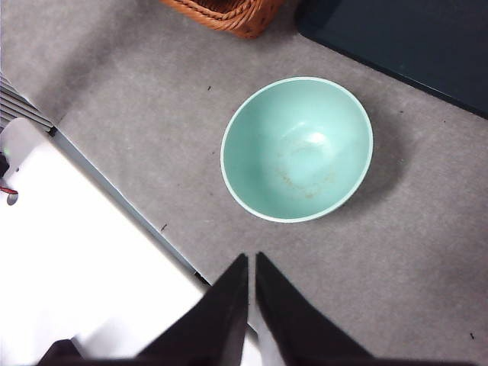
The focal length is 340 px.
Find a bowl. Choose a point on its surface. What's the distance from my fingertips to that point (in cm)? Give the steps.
Where the fingertips would meet: at (252, 264), depth ≈ 12.3 cm
Bowl: at (297, 149), depth ≈ 31.8 cm
Ahead = object depth - fingertip depth = 31.8 - 12.3 = 19.5 cm
Right of the fingertips ≈ 4.3 cm
Down from the fingertips ≈ -6.0 cm
Total distance = √(ahead² + right² + down²) = √(19.5² + 4.3² + (-6.0)²) = 20.9 cm
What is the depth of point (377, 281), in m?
0.27
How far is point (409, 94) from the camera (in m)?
0.30
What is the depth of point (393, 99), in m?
0.31
